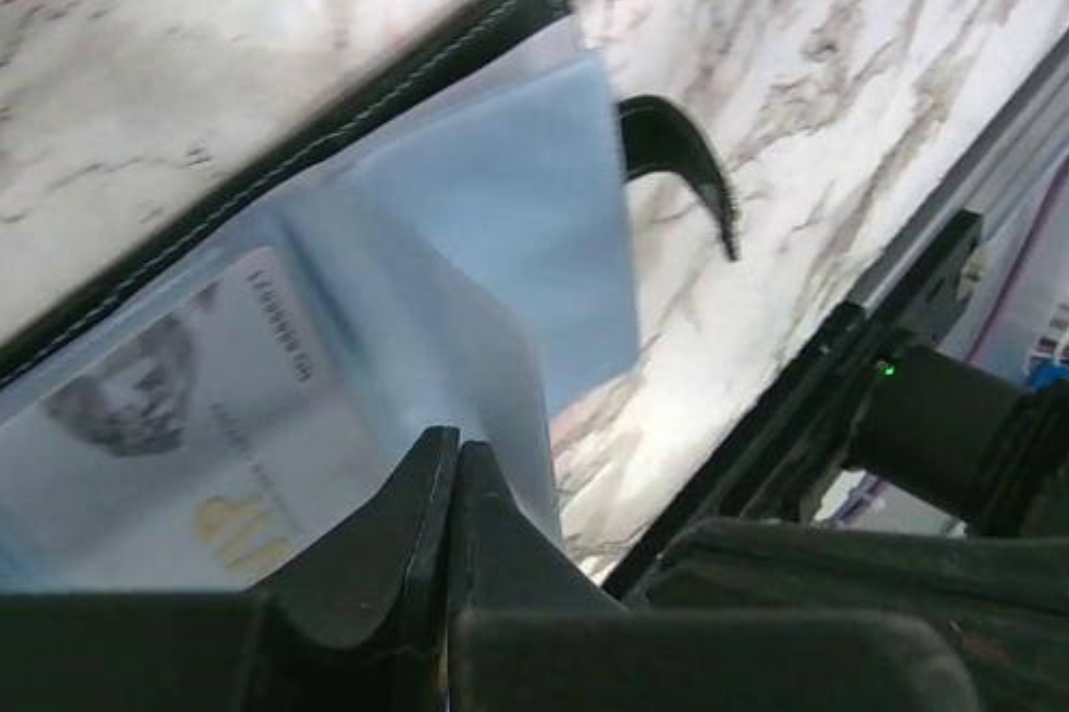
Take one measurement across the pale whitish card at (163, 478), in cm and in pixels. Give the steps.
Physical span ≈ 5.4 cm
Opposite edges: (49, 557), (330, 365)
Span in pixels = √((330 - 49)² + (557 - 365)²) = 340 px
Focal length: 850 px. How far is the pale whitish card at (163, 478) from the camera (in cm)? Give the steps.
Distance = focal length · physical span / span in pixels = 850 · 5.4 / 340 = 13.5 cm
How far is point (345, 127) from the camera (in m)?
0.141
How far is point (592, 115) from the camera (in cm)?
15.6
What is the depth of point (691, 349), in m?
0.268
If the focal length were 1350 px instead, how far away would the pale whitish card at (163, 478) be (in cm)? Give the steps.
Distance = focal length · physical span / span in pixels = 1350 · 5.4 / 340 = 21.4 cm
